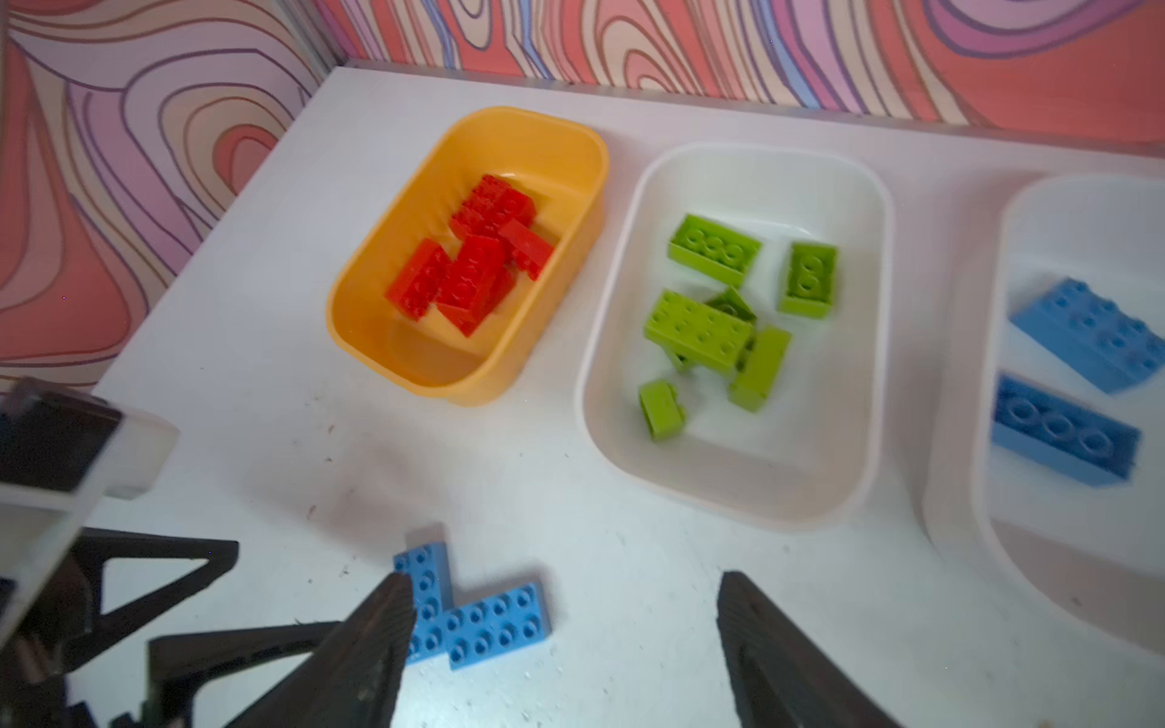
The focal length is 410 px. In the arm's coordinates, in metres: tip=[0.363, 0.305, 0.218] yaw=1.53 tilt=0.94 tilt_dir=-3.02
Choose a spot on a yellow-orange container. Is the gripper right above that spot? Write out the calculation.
Yellow-orange container: pixel (357, 347)
Going straight down, the gripper lands at: (622, 582)
Offset right in the picture ≈ -0.192 m
Offset up in the picture ≈ 0.156 m
Picture right, in the arm's axes = (cos(yaw), sin(yaw)) = (cos(1.53), sin(1.53)) = (0.041, 0.999)
Picture up, in the arm's axes = (-sin(yaw), cos(yaw)) = (-0.999, 0.041)
Move = offset right · picture right + offset up · picture up = -0.192 · (0.041, 0.999) + 0.156 · (-0.999, 0.041) = (-0.164, -0.185) m
Goal = tip + move = (0.363, 0.305) + (-0.164, -0.185) = (0.199, 0.120) m
Length of the move = √((-0.164)² + (-0.185)²) = 0.247 m
Lined up (within 0.02 m)? 0.247 ≥ 0.02, so no
